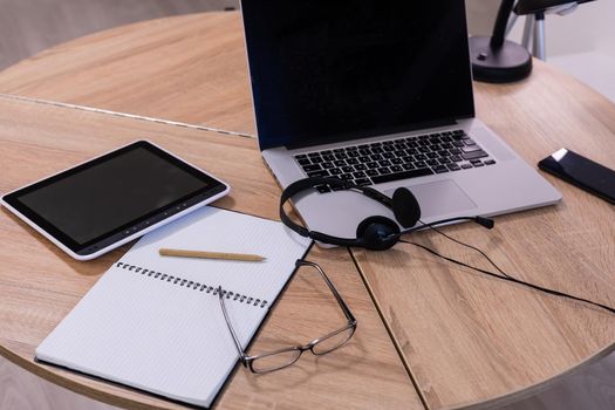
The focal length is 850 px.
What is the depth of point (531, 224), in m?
0.988
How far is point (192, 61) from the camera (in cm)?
133.4
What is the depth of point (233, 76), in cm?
130.1
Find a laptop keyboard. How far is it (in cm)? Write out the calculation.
Location: (395, 158)
Endpoints: (301, 168), (484, 151)
Apparent size = sqrt((484 - 301)^2 + (168 - 151)^2) = 184 px
Actual size ≈ 23.1 cm
Depth = focal length * actual size / apparent size = 850 * 23.1 / 184 = 106.7 cm
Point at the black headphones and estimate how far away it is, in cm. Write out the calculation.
Location: (371, 225)
Endpoints: (280, 206), (491, 227)
Apparent size = sqrt((491 - 280)^2 + (227 - 206)^2) = 212 px
Actual size ≈ 23.5 cm
Depth = focal length * actual size / apparent size = 850 * 23.5 / 212 = 94.2 cm
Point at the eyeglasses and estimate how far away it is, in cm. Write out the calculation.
Location: (295, 350)
Endpoints: (239, 355), (354, 316)
Apparent size = sqrt((354 - 239)^2 + (355 - 316)^2) = 121 px
Actual size ≈ 11.8 cm
Depth = focal length * actual size / apparent size = 850 * 11.8 / 121 = 82.9 cm
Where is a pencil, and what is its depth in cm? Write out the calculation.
Location: (211, 254)
Endpoints: (158, 251), (265, 258)
Apparent size = sqrt((265 - 158)^2 + (258 - 251)^2) = 107 px
Actual size ≈ 11.6 cm
Depth = focal length * actual size / apparent size = 850 * 11.6 / 107 = 92.1 cm
